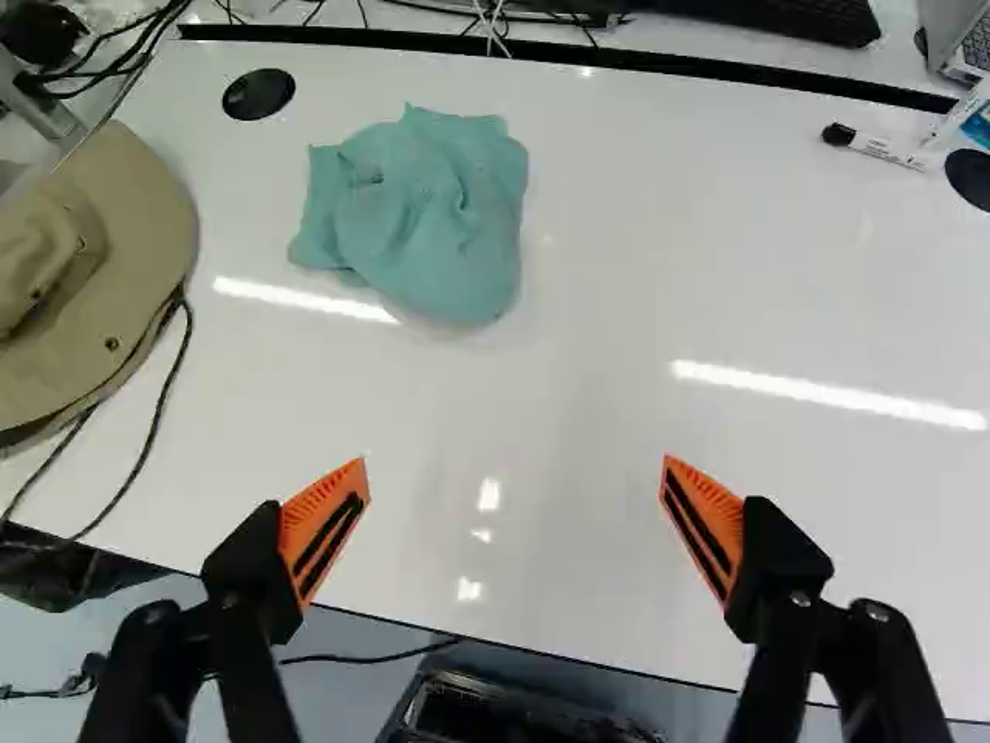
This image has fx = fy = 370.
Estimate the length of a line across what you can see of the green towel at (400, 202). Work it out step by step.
Actual size ≈ 21.7 cm
Edges: (310, 184), (519, 228)
Size in pixels = √((519 − 310)² + (228 − 184)²) = 214 px
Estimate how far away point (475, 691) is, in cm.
79.7
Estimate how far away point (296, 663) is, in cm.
91.5
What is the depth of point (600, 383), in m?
0.32
